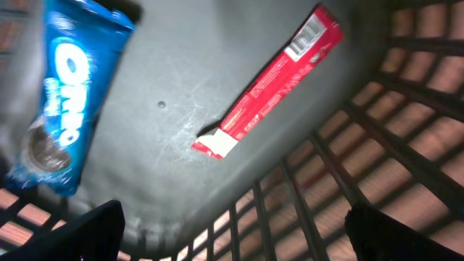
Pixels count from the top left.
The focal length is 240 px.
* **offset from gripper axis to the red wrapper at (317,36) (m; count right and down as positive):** [0.065, -0.058]
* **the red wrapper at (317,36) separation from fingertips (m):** 0.150
